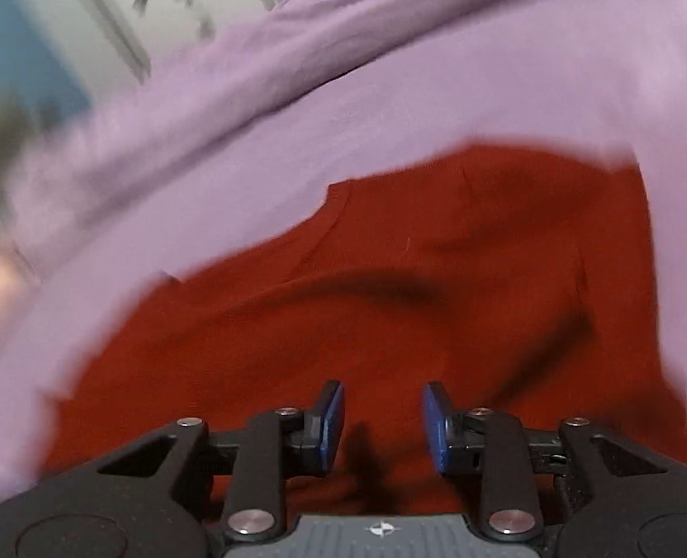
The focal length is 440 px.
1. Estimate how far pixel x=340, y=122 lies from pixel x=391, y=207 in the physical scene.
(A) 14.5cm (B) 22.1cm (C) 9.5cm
B
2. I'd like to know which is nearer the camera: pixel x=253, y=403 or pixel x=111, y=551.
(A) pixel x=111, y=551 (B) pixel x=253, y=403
A
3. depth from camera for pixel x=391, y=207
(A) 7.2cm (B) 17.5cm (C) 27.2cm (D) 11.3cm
C
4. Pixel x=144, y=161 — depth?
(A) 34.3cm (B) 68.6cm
B
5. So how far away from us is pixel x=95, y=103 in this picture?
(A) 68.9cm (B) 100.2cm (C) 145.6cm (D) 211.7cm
D
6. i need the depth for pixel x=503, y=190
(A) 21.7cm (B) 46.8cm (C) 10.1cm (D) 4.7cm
A
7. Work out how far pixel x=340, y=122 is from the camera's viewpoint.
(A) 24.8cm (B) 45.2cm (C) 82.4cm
B
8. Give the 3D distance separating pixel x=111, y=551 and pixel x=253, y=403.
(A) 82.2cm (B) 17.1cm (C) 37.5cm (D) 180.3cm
B
